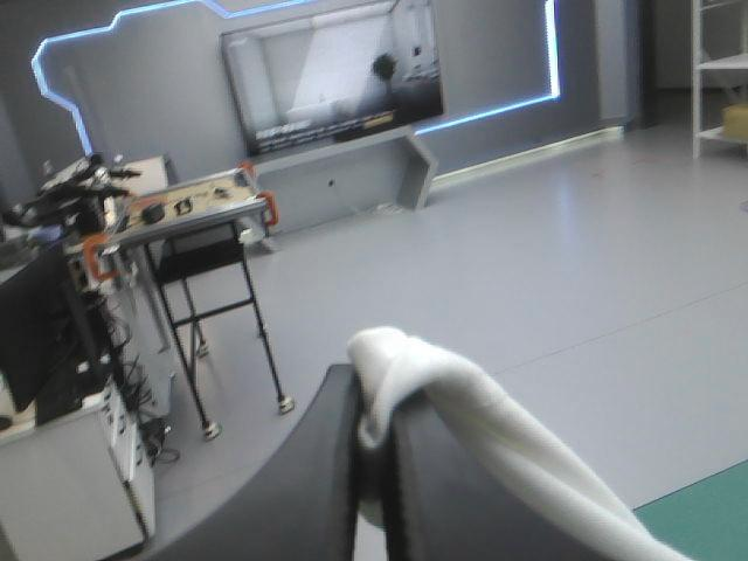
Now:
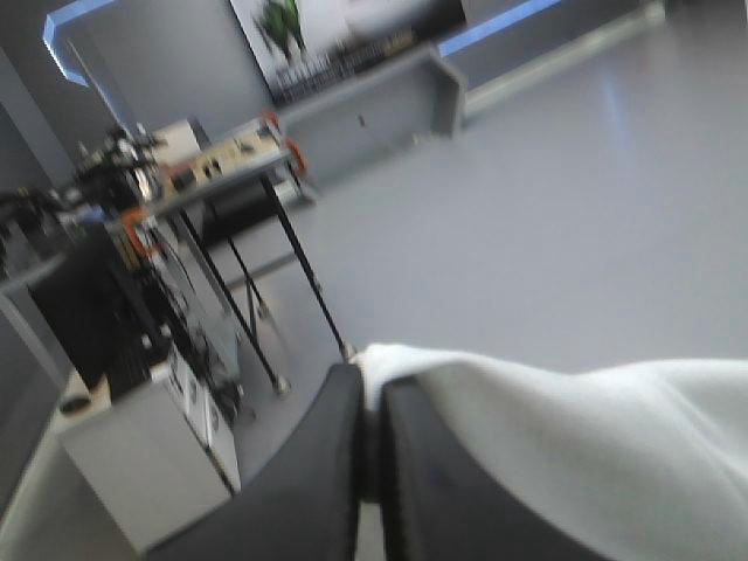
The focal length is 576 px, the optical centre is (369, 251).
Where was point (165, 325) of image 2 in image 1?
[104, 354]
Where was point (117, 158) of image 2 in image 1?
[88, 182]
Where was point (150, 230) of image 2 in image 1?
[110, 258]
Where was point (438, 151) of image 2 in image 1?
[401, 224]
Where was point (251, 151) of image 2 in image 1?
[226, 196]
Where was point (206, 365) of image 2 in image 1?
[136, 398]
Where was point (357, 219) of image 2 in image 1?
[313, 276]
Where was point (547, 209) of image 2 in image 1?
[497, 295]
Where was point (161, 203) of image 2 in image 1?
[126, 233]
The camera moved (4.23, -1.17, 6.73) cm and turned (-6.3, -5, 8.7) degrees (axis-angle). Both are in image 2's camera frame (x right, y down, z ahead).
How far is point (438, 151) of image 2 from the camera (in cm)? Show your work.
Match in image 1: (401, 224)
Lens distortion: small
Corrected for the turn = (401, 224) rotated by (6.3, 5, -8.7) degrees = (443, 151)
Parallax in x = 443 - 438 = 5 px, too small to triangulate
Depth by eye ≈ 496.1 cm
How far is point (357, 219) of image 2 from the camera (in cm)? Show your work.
Match in image 1: (313, 276)
Lens distortion: small
Corrected for the turn = (313, 276) rotated by (6.3, 5, -8.7) degrees = (363, 217)
Parallax in x = 363 - 357 = 6 px, too small to triangulate
Depth by eye ≈ 426.0 cm
